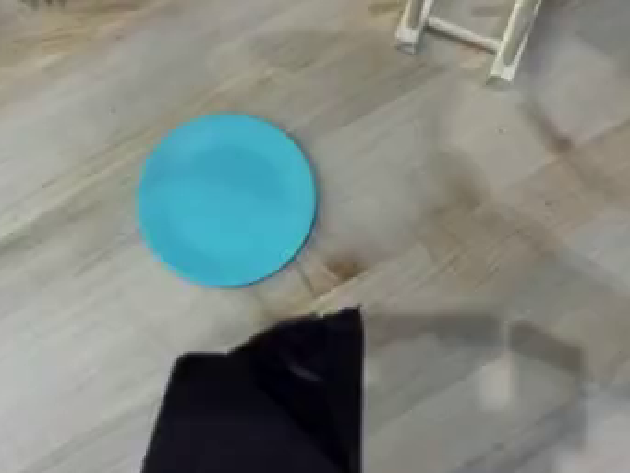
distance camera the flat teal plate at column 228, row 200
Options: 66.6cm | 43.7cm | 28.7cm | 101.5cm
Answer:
43.7cm
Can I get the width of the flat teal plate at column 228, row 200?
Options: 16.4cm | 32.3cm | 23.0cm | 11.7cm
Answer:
11.7cm
